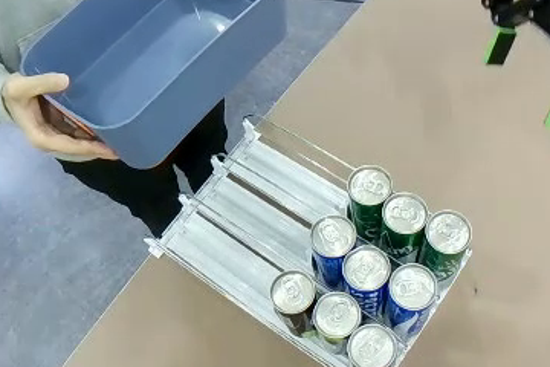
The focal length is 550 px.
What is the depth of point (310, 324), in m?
0.65
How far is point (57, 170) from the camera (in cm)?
198.8
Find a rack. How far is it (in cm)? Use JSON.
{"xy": [240, 231], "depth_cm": 77.4}
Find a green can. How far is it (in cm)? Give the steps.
Location: (448, 230)
Edge pixels: (426, 236), (465, 254)
Size in the image = √((465 − 426)² + (254 − 236)²) = 43 px
True size ≈ 4.8 cm
Depth = focal length × true size ÷ size in the image = 550 × 4.8 ÷ 43 = 61.4 cm
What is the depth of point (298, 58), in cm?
202.8
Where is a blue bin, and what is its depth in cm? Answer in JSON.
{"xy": [152, 48], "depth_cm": 66.3}
